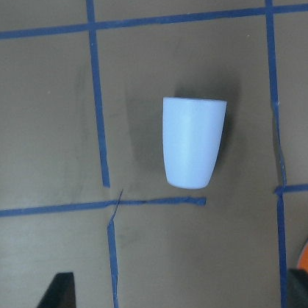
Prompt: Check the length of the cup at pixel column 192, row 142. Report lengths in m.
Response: 0.108 m

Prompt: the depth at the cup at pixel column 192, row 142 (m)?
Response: 0.399 m

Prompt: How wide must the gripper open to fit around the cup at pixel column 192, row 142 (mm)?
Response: 70 mm

